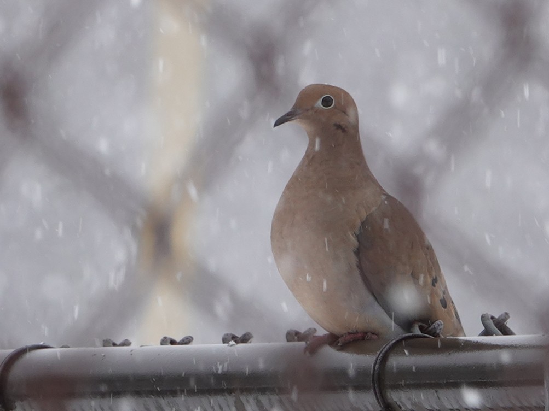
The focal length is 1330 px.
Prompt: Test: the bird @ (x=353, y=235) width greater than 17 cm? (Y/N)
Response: N.

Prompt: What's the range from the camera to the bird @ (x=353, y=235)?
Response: 749 mm.

